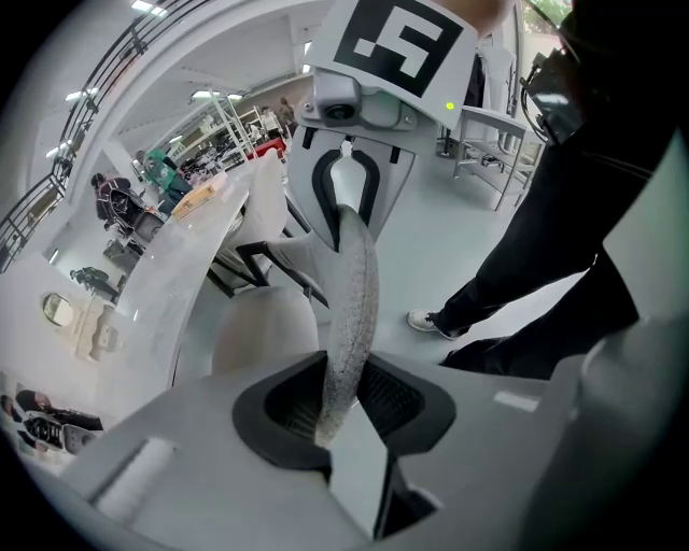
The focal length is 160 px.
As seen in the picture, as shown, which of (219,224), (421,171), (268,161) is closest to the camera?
(219,224)

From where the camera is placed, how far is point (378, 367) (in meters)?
0.08

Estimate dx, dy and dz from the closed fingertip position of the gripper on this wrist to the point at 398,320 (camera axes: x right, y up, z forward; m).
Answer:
(0.327, -0.208, 0.735)

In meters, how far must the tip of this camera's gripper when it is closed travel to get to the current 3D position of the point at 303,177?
0.14

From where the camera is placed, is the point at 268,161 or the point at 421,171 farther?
the point at 421,171

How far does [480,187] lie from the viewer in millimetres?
1224

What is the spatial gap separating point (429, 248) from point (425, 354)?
0.69 metres

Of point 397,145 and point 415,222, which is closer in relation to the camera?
point 397,145

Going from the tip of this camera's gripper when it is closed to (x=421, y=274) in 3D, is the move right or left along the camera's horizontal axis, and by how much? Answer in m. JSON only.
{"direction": "right", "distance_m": 0.511}

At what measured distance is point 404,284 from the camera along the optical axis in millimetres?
942

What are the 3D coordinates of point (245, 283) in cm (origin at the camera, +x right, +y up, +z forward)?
(-37.5, -4.3, 60.6)

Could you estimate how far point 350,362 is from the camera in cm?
8.9

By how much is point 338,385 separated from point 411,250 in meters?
1.11

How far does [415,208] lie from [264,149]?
280.2 centimetres

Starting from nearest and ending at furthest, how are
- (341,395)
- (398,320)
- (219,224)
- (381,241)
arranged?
(341,395) < (219,224) < (398,320) < (381,241)

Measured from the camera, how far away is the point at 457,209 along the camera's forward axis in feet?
3.75

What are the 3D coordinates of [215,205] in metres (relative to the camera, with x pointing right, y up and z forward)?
(-0.384, 0.214, 0.414)

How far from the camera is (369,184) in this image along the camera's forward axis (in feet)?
0.39

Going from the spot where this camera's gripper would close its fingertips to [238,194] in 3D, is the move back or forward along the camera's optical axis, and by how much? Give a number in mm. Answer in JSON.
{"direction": "forward", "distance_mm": 294}

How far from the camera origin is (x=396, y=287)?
3.102 ft

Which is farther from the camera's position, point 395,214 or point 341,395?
point 395,214

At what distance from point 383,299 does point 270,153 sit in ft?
2.92

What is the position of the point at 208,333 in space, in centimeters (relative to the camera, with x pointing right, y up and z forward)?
(-109.2, -50.6, 109.9)

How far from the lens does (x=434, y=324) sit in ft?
2.42

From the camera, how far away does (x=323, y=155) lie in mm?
106

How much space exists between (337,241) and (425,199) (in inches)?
60.22

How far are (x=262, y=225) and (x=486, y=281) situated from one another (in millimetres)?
745
